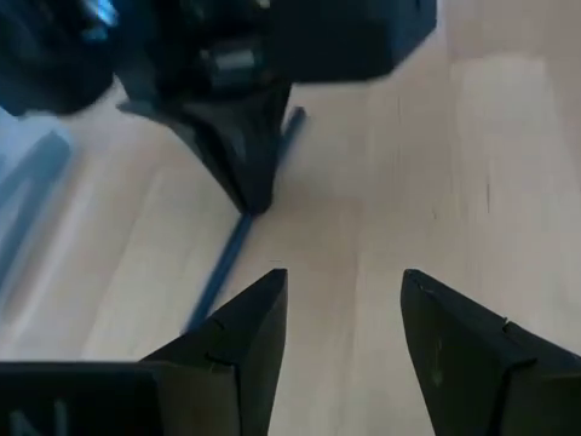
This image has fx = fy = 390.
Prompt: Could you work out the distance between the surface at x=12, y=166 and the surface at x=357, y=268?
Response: 28.2 centimetres

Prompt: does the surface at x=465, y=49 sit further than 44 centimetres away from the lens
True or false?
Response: false

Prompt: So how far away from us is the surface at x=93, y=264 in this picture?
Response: 23.8 centimetres

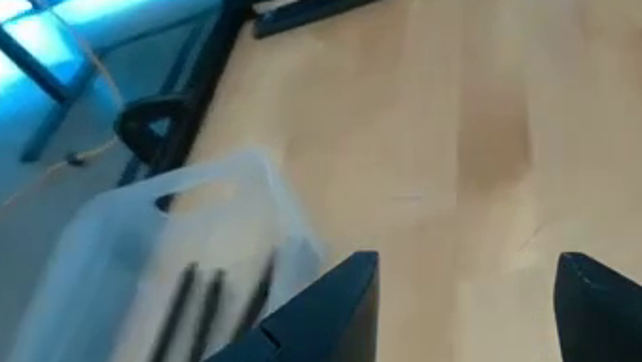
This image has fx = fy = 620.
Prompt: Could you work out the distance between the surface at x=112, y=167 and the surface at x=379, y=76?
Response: 209.0 centimetres

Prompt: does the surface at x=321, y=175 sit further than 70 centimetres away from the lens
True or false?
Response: false

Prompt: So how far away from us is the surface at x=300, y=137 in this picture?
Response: 48.6 centimetres

